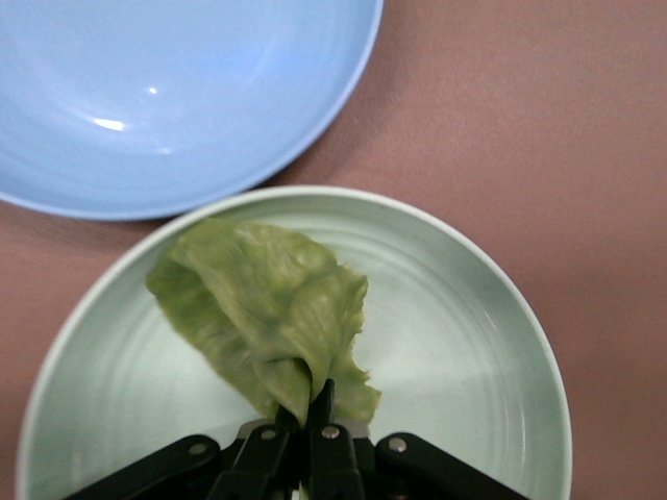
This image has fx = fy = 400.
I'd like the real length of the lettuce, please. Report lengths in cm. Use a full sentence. The longest visible dimension of the lettuce is 10.4 centimetres.
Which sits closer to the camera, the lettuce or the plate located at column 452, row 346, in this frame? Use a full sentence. Looking at the lettuce and the plate located at column 452, row 346, the camera sits closer to the lettuce.
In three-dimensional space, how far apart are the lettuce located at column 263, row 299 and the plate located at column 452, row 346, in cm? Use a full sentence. The segment joining the lettuce located at column 263, row 299 and the plate located at column 452, row 346 has a length of 8.9 centimetres.
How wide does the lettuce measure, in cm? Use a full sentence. The span of the lettuce from edge to edge is 6.5 centimetres.
